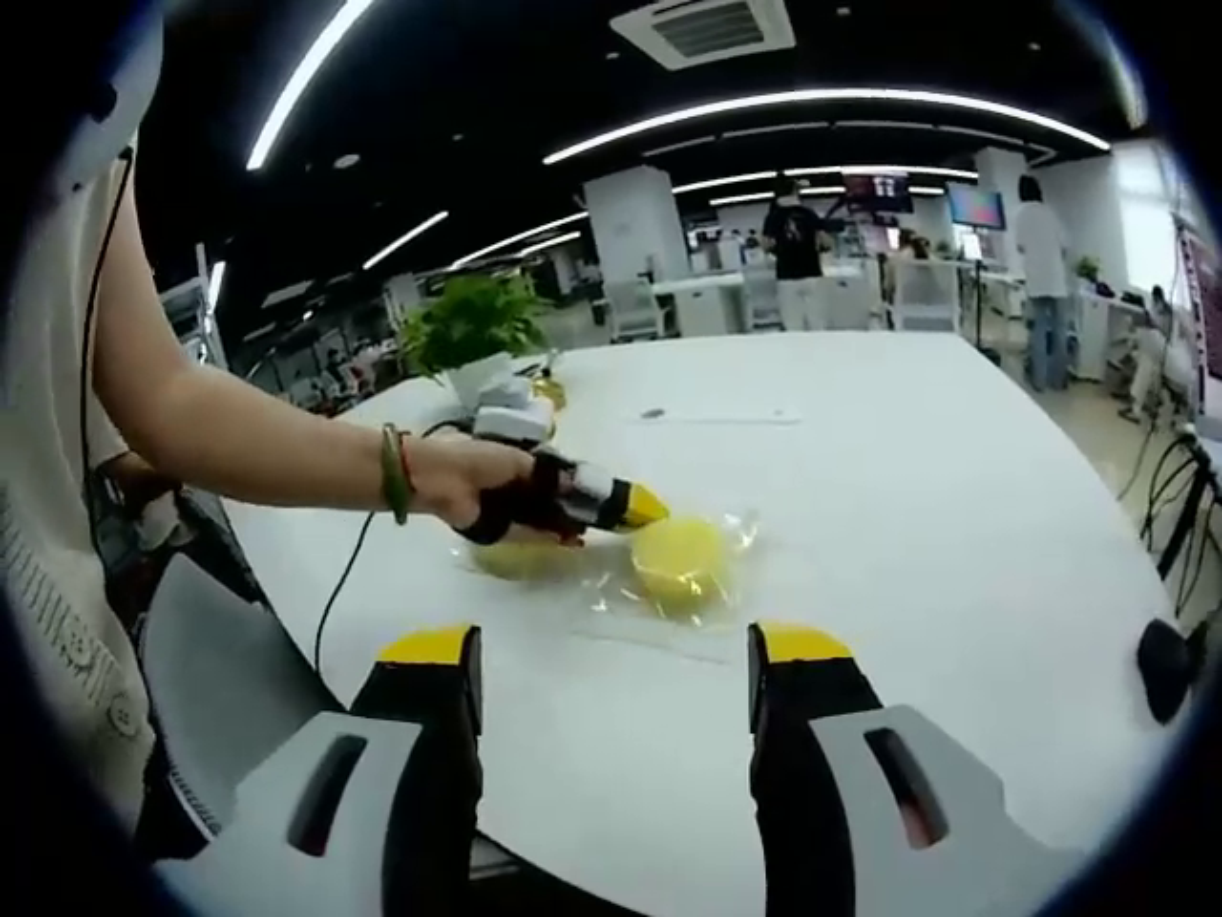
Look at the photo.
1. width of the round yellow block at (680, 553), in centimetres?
7.3 centimetres
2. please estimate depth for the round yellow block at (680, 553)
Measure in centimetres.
30.3 centimetres
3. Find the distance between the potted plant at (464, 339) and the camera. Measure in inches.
32.3 inches
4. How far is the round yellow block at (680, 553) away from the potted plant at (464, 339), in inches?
28.3 inches
